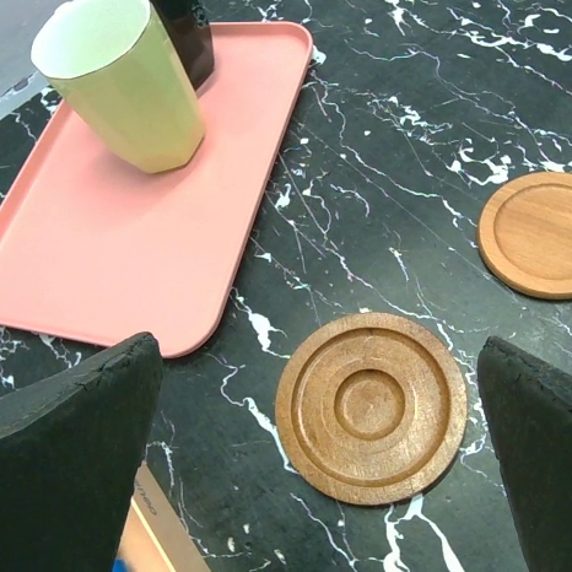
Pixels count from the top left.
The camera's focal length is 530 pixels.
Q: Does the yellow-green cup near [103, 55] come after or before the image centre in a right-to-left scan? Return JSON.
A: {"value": "after"}
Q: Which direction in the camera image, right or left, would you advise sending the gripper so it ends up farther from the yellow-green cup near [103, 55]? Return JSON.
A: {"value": "right"}
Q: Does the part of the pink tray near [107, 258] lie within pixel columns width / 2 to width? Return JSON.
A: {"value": "no"}
